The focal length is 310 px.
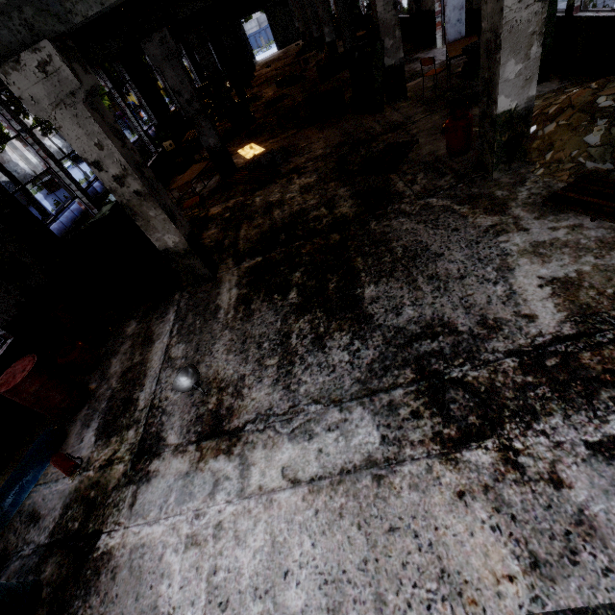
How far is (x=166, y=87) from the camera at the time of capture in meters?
16.2

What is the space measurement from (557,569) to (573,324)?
7.31 ft

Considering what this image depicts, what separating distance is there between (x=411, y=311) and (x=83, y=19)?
17.5ft

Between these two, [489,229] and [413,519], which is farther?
[489,229]

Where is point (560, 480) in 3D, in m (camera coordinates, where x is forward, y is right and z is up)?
(2.44, 2.01, -1.37)

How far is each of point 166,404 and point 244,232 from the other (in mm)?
4348

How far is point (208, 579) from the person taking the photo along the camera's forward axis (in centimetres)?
282

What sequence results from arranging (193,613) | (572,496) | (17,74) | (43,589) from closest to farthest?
1. (572,496)
2. (193,613)
3. (43,589)
4. (17,74)

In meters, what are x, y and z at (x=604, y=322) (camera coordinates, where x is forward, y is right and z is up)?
(3.12, 3.02, -0.15)

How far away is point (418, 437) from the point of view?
3.01m

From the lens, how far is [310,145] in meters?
9.87

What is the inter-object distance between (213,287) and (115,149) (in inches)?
106

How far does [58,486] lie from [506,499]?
5.32 metres

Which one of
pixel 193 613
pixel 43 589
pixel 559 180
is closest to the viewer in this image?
pixel 193 613

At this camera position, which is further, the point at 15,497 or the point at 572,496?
the point at 15,497

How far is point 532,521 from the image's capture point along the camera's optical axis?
234cm

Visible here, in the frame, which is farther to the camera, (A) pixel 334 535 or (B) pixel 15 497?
(B) pixel 15 497

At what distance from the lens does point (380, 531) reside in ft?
8.59

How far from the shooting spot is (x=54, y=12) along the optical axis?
355cm

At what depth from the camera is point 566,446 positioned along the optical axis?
2.57 metres

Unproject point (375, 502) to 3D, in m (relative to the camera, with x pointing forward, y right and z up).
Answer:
(2.77, 0.61, -1.76)

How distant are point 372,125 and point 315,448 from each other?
927cm

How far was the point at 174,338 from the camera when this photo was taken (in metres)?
5.47
